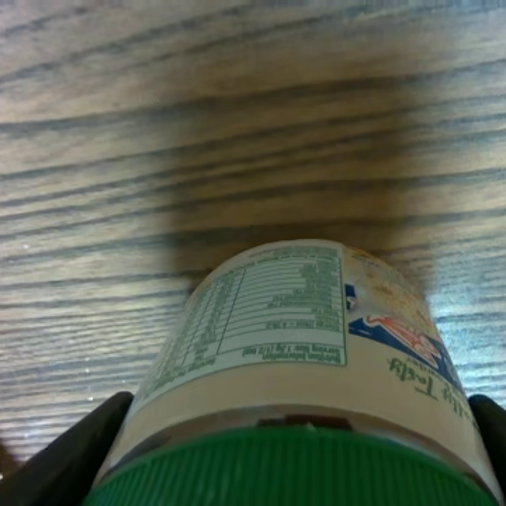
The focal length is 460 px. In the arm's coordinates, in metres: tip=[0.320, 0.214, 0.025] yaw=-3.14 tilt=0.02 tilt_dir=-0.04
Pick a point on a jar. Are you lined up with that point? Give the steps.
Jar: at (305, 471)
Where the gripper would land: (316, 331)
Error right in the image ≈ 0.000 m
Error up in the image ≈ 0.025 m (measured parallel to the ground, though from here the point appears below the landing spot)
Image right, in the arm's axes = (cos(yaw), sin(yaw)) = (cos(-3.14), sin(-3.14)) = (-1.000, -0.002)
Image up, in the arm's axes = (-sin(yaw), cos(yaw)) = (0.002, -1.000)
Move = error right * image right + error up * image up = 0.000 * (-1.000, -0.002) + 0.025 * (0.002, -1.000) = (0.000, -0.025) m
Target = tip + move = (0.320, 0.214) + (0.000, -0.025) = (0.320, 0.189) m
Length of the move = sqrt(0.000^2 + (-0.025)^2) = 0.025 m
Lined up (within 0.02 m)? 0.025 >= 0.02, so no
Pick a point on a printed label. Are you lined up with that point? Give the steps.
Printed label: at (305, 345)
Where the gripper would land: (316, 331)
Error right in the image ≈ -0.001 m
Error up in the image ≈ 0.028 m (measured parallel to the ground, though from here the point appears below the landing spot)
Image right, in the arm's axes = (cos(yaw), sin(yaw)) = (cos(-3.14), sin(-3.14)) = (-1.000, -0.002)
Image up, in the arm's axes = (-sin(yaw), cos(yaw)) = (0.002, -1.000)
Move = error right * image right + error up * image up = -0.001 * (-1.000, -0.002) + 0.028 * (0.002, -1.000) = (0.001, -0.028) m
Target = tip + move = (0.320, 0.214) + (0.001, -0.028) = (0.321, 0.186) m
Length of the move = sqrt(0.001^2 + (-0.028)^2) = 0.028 m
Lined up (within 0.02 m)? 0.028 >= 0.02, so no
